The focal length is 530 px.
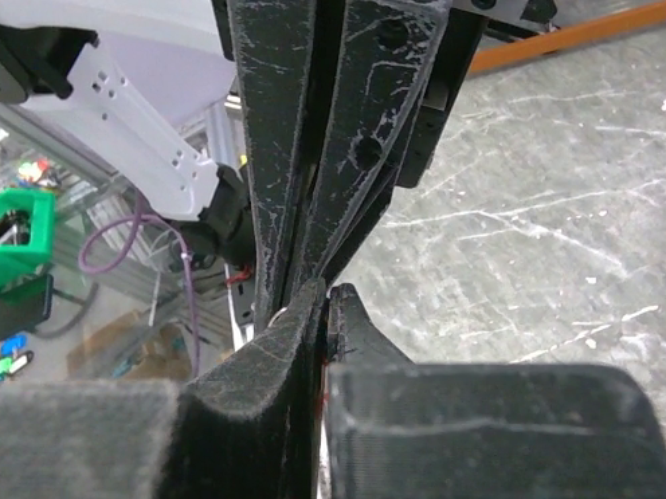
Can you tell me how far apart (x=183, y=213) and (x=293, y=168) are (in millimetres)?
399

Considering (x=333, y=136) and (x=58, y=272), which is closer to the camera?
(x=333, y=136)

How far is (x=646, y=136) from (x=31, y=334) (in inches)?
33.43

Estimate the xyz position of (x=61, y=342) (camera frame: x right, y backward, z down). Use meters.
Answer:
(-0.386, -0.765, 0.132)

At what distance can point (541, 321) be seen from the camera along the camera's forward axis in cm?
48.3

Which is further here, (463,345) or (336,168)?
(463,345)

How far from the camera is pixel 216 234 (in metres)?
0.564

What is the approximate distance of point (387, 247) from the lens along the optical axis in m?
0.590

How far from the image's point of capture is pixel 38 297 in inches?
32.10

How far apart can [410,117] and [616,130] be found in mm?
470

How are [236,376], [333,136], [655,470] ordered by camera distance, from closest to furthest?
1. [655,470]
2. [236,376]
3. [333,136]

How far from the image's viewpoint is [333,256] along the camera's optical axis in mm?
157

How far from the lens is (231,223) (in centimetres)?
55.9

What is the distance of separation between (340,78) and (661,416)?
42.5 cm

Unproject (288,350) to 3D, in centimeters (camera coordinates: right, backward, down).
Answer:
(-0.8, -9.4, 1.8)

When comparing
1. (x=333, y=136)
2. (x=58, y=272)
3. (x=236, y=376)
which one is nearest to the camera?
(x=236, y=376)

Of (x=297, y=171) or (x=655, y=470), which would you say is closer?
(x=655, y=470)

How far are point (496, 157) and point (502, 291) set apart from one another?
0.157m

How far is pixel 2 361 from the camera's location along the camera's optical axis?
79.1cm

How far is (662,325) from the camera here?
437mm

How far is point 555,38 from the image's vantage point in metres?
0.575

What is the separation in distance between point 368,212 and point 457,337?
1.162 feet

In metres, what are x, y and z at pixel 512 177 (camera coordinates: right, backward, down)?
(0.192, -0.556, -0.077)
